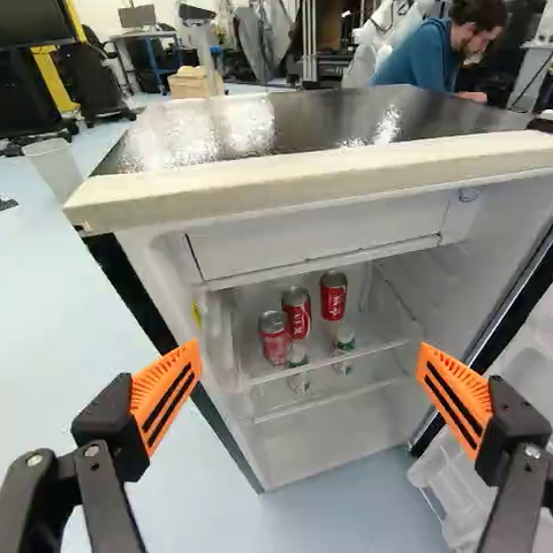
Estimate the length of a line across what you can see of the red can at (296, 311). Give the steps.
Real size ≈ 11.2 cm
Endpoints: (296, 286), (296, 339)
Apparent size = 339 - 286 = 53 px
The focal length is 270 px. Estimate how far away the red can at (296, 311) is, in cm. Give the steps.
Depth = focal length × real size / apparent size = 270 × 11.2 / 53 = 57.1 cm
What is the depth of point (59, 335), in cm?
105.3
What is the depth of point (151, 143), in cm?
25.8
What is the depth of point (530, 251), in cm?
33.3
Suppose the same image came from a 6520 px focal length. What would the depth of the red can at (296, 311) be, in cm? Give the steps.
Depth = focal length × real size / apparent size = 6520 × 11.2 / 53 = 1377.8 cm
